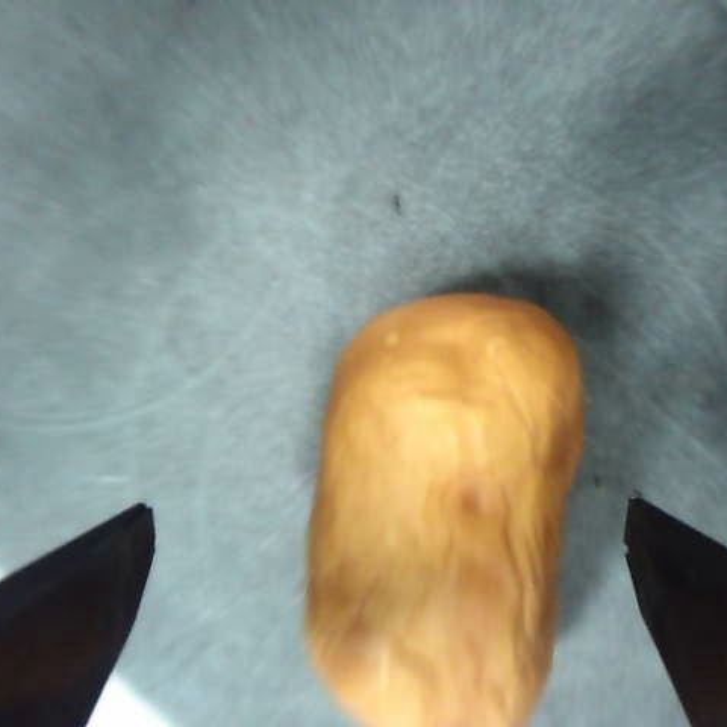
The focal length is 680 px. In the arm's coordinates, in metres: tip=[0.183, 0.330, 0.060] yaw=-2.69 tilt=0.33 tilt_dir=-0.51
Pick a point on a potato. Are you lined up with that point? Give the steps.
Potato: pixel (453, 424)
Where the gripper would land: (394, 525)
Offset right in the picture ≈ 0.010 m
Offset up in the picture ≈ 0.021 m
Picture right, in the arm's axes = (cos(yaw), sin(yaw)) = (cos(-2.69), sin(-2.69)) = (-0.900, -0.436)
Picture up, in the arm's axes = (-sin(yaw), cos(yaw)) = (0.436, -0.900)
Move = offset right × picture right + offset up × picture up = 0.010 × (-0.900, -0.436) + 0.021 × (0.436, -0.900) = (0.000, -0.023) m
Target = tip + move = (0.183, 0.330) + (0.000, -0.023) = (0.183, 0.307) m
Length of the move = √(0.000² + (-0.023)²) = 0.023 m
Lined up (within 0.02 m)? 0.023 ≥ 0.02, so no
